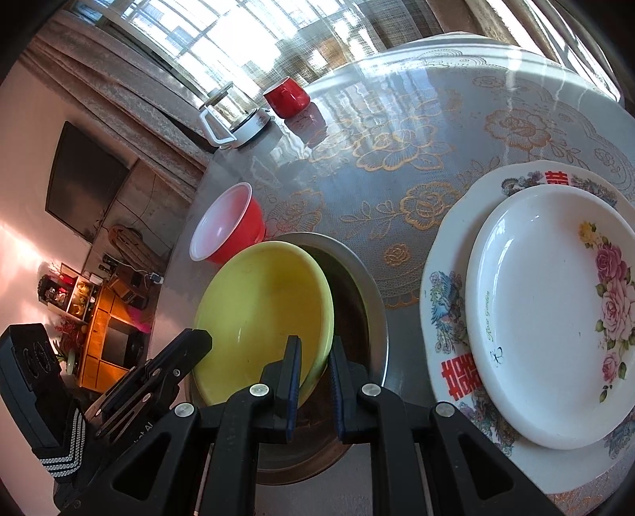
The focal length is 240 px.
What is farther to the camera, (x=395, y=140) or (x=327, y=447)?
(x=395, y=140)

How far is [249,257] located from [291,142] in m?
0.33

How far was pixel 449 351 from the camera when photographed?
0.10 m

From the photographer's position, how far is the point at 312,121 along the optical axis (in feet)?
1.31

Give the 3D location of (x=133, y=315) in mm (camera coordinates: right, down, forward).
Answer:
(-1822, 395, 1968)

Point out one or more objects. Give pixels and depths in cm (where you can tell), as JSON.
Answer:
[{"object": "steel bowl", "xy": [373, 293], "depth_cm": 12.0}, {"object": "red bowl", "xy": [226, 226]}, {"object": "yellow bowl", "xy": [261, 310], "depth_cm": 18.2}, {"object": "red mug", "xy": [286, 97], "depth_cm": 42.5}, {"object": "glass kettle", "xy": [234, 118]}]

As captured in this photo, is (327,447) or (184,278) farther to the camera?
(184,278)

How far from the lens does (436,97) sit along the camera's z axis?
244 millimetres

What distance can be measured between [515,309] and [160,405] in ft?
0.66

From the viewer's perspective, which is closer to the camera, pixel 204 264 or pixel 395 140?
pixel 395 140

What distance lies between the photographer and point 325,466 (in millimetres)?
89

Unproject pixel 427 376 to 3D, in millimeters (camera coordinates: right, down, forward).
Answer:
(72, 63, 131)

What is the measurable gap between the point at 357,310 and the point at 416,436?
7.6 centimetres

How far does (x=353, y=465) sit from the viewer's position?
0.412 feet

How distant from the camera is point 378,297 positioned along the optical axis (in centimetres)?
11.8

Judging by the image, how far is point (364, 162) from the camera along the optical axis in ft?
0.84

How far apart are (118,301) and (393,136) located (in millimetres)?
2834

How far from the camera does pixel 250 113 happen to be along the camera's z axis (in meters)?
0.51
